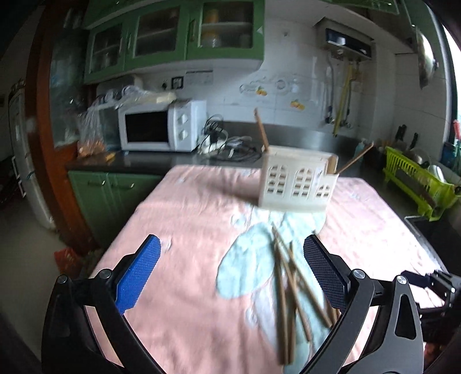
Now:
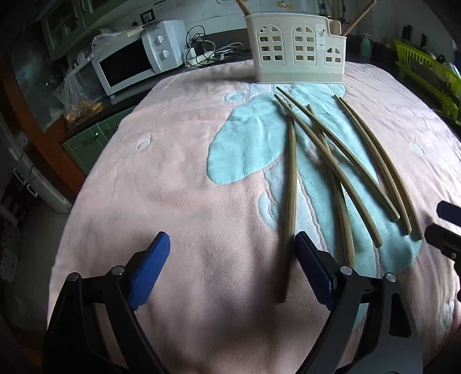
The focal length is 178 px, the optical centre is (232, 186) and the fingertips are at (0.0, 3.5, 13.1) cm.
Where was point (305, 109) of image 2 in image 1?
[287, 247]
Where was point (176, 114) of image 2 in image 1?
[193, 227]
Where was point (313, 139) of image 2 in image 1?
[287, 275]
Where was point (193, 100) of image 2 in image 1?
[206, 214]
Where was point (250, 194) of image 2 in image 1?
[242, 306]
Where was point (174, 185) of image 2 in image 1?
[193, 291]
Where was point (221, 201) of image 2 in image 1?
[224, 308]
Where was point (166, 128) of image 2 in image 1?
[184, 237]
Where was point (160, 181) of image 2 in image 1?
[183, 285]
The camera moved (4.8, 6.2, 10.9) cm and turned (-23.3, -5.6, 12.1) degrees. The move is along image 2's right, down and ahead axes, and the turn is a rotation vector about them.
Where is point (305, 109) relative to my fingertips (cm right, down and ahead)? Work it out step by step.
Match in image 1: (287, 247)
Lens distortion: too large to triangulate
Depth by eye ≈ 20.0 cm
Right of the camera ≈ 9.4 cm
Down from the camera ≈ -9.9 cm
From the fingertips = (right, down, depth) - fingertips = (9.4, -9.9, 20.0) - (0.0, 3.5, 13.1) = (9.4, -13.4, 6.9) cm
If I closed now, would that point be between the fingertips? no
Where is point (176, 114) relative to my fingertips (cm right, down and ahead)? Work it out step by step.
Match in image 1: (193, 227)
Lens distortion: too large to triangulate
Depth by eye ≈ 26.9 cm
Right of the camera ≈ -9.3 cm
Down from the camera ≈ -11.8 cm
From the fingertips = (right, down, depth) - fingertips = (-9.3, -11.8, 26.9) - (0.0, 3.5, 13.1) = (-9.3, -15.3, 13.8) cm
If I closed now, would that point be between the fingertips? no
